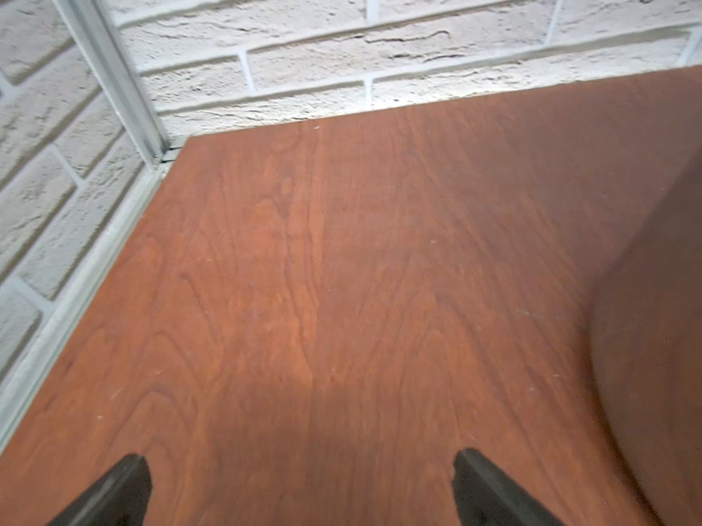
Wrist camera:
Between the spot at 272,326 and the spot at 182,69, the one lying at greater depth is the spot at 182,69.
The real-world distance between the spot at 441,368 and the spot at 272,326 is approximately 10.2 centimeters.
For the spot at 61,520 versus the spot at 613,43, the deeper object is the spot at 613,43.
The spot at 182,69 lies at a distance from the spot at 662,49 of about 51.6 centimeters.
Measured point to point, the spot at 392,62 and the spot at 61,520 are 42.3 centimeters apart.
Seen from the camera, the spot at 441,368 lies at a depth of 17.8 centimeters.
